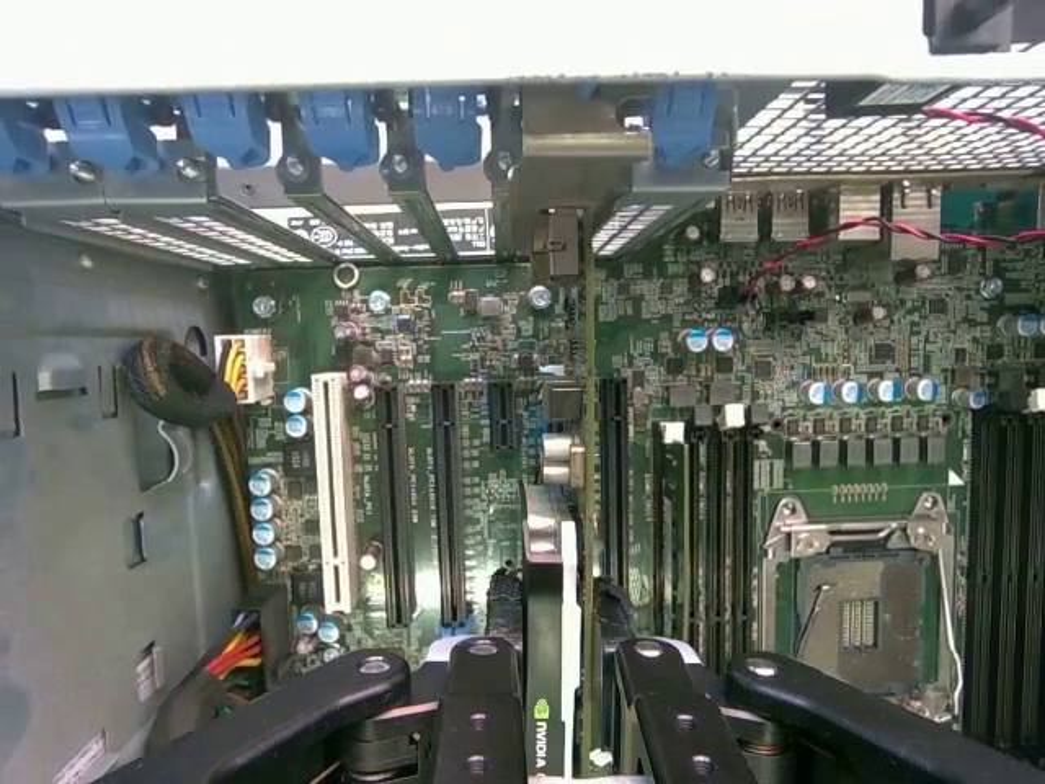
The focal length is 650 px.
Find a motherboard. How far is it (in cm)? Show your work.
Pixel: (786, 458)
Opposite edges: (248, 417), (992, 476)
Span in pixels = √((992 - 248)² + (476 - 417)²) = 746 px
Real span ≈ 28.5 cm
Depth = focal length · real span / span in pixels = 650 · 28.5 / 746 = 24.8 cm
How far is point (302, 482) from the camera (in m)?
0.240
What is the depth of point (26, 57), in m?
0.083
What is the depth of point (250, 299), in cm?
23.5
